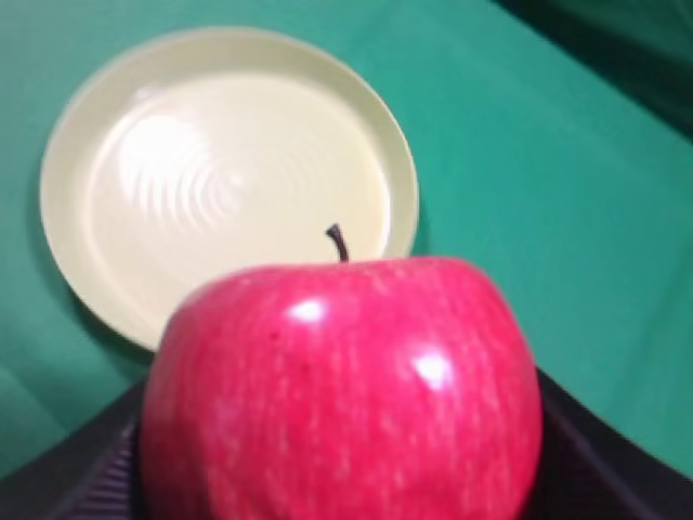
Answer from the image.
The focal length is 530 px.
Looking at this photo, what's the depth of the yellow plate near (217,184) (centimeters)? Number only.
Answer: 28.4
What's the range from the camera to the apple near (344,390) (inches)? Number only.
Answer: 2.8
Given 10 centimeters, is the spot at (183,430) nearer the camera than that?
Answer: Yes
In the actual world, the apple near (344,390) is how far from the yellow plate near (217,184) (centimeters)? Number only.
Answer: 23.0
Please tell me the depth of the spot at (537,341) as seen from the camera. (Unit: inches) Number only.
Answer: 10.8
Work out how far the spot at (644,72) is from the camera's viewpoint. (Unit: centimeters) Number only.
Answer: 35.3
